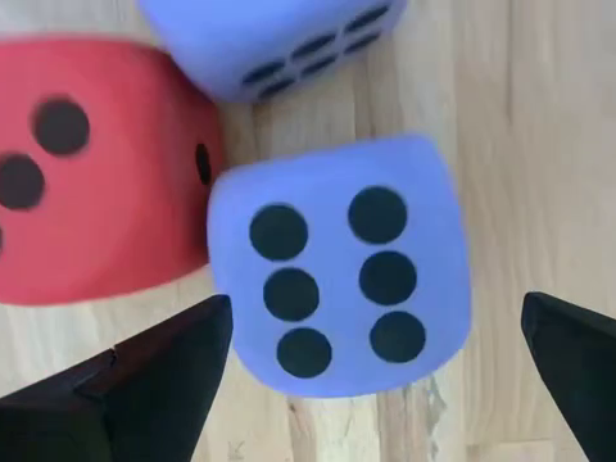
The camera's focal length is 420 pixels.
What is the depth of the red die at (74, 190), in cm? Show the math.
Real size ≈ 7.5 cm
Endpoints: (74, 36), (74, 300)
Apparent size = 300 − 36 = 264 px
Depth = focal length × real size / apparent size = 420 × 7.5 / 264 = 11.9 cm
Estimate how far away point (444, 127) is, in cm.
19.2
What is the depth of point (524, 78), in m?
0.187
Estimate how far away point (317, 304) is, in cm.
12.5
